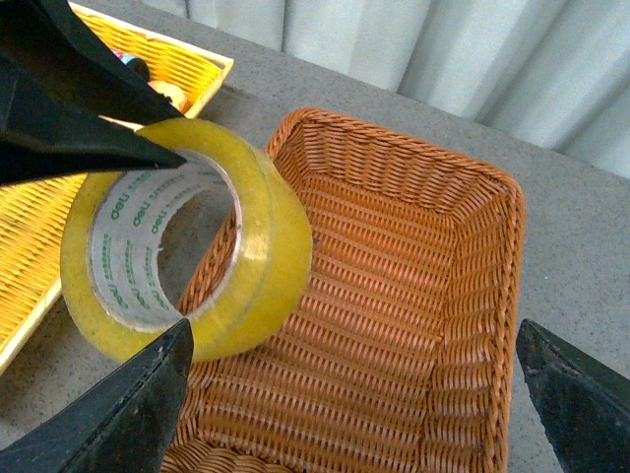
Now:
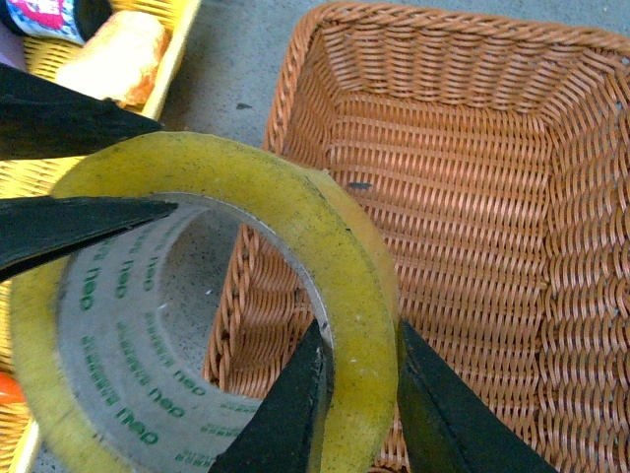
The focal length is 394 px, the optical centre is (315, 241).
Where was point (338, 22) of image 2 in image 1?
[315, 121]
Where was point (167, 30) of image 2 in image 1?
[189, 101]
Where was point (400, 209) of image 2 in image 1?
[338, 262]
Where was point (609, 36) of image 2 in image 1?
[495, 170]
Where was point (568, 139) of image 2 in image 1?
[468, 235]
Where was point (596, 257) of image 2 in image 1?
[475, 317]
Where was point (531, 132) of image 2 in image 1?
[443, 226]
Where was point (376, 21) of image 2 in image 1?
[342, 126]
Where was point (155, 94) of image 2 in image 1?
hidden
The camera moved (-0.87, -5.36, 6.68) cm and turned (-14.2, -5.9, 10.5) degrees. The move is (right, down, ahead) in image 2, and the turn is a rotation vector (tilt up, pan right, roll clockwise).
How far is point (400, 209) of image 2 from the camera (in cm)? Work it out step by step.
Match in image 1: (338, 262)
Lens distortion: small
Corrected for the turn = (338, 262) rotated by (14.2, 5.9, -10.5) degrees = (374, 155)
Shift in y = 155 - 209 = -54 px
Pixels from centre = 155 - 241 = -86 px
Depth = (focal length * move down - pixels from centre * move ahead) / shift = (394 * (-5.36) - (-86) * 6.68) / (-54) = (-2111.84 - (-574.48)) / (-54) = -1537.36 / (-54) = 28.5 cm
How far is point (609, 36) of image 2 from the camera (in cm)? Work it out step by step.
Match in image 1: (495, 170)
Lens distortion: small
Corrected for the turn = (495, 170) rotated by (14.2, 5.9, -10.5) degrees = (538, 13)
Shift in x = 538 - 609 = -71 px
Pixels from centre = 538 - 315 = 223 px
Depth = (focal length * move right - pixels from centre * move ahead) / shift = (394 * (-0.87) - 223 * 6.68) / (-71) = (-342.78 - 1489.64) / (-71) = -1832.42 / (-71) = 25.8 cm
